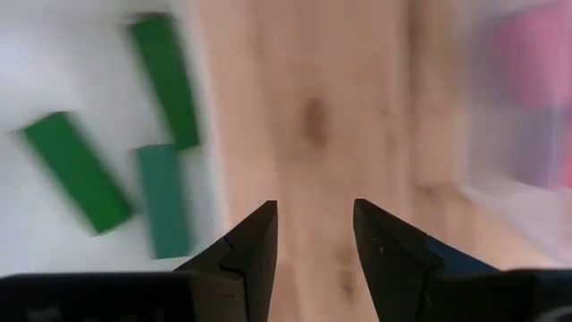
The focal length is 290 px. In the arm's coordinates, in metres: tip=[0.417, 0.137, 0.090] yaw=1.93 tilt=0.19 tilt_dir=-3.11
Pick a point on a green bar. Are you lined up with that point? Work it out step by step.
Green bar: pixel (157, 157)
Spot straight below the gripper: (298, 164)
Error right in the image ≈ -0.092 m
Error up in the image ≈ 0.007 m
Image right, in the arm's axes = (cos(yaw), sin(yaw)) = (cos(1.93), sin(1.93)) = (-0.352, 0.936)
Image up, in the arm's axes = (-sin(yaw), cos(yaw)) = (-0.936, -0.352)
Move = error right × image right + error up × image up = -0.092 × (-0.352, 0.936) + 0.007 × (-0.936, -0.352) = (0.026, -0.089) m
Target = tip + move = (0.417, 0.137) + (0.026, -0.089) = (0.443, 0.048) m
Length of the move = √(0.026² + (-0.089)²) = 0.093 m
Lined up (within 0.02 m)? 0.093 ≥ 0.02, so no
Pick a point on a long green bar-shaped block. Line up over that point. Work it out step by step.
Long green bar-shaped block: pixel (52, 135)
Spot straight below the gripper: (298, 164)
Error right in the image ≈ -0.154 m
Error up in the image ≈ 0.022 m
Image right, in the arm's axes = (cos(yaw), sin(yaw)) = (cos(1.93), sin(1.93)) = (-0.352, 0.936)
Image up, in the arm's axes = (-sin(yaw), cos(yaw)) = (-0.936, -0.352)
Move = error right × image right + error up × image up = -0.154 × (-0.352, 0.936) + 0.022 × (-0.936, -0.352) = (0.034, -0.152) m
Target = tip + move = (0.417, 0.137) + (0.034, -0.152) = (0.451, -0.015) m
Length of the move = √(0.034² + (-0.152)²) = 0.156 m
Already lined up (within 0.02 m)? 0.156 ≥ 0.02, so no
